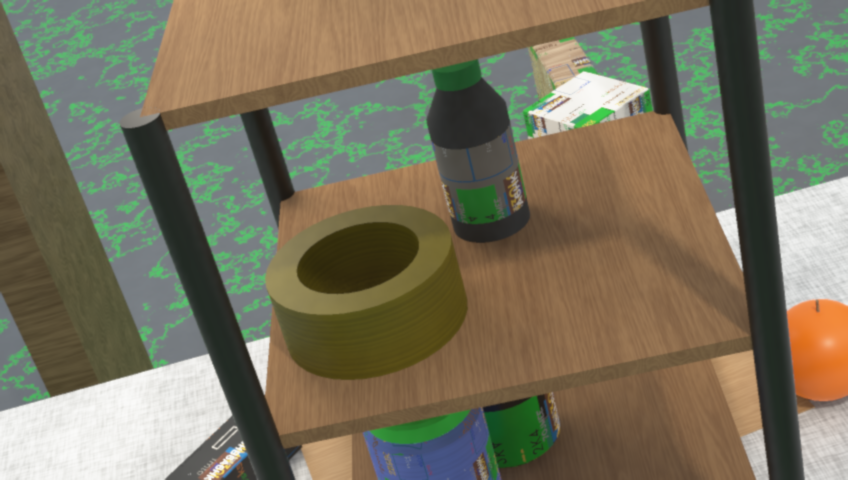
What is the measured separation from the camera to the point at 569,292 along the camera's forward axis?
826 millimetres

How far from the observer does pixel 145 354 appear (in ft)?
8.905

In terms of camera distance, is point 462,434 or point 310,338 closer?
point 310,338

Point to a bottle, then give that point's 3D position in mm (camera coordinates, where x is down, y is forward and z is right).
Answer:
(476, 155), at (-53, 859, 33)

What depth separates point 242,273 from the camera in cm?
310.9

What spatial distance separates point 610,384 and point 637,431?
0.203 ft

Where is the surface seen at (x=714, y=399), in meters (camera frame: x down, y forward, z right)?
(0.120, 1.031, 0.219)

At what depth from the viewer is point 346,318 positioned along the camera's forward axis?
2.548 ft

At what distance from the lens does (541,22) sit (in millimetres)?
653

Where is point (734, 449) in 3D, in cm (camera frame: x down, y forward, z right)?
(15.0, 98.1, 22.2)

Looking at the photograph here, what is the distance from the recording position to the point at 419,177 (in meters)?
0.988

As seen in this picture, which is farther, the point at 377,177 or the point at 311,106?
the point at 311,106

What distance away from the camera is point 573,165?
953 millimetres

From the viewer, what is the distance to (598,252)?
2.805 feet

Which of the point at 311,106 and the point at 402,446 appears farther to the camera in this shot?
the point at 311,106

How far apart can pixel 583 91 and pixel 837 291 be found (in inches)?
10.65

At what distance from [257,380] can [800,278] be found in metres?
0.573

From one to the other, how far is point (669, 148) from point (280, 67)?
35.7cm
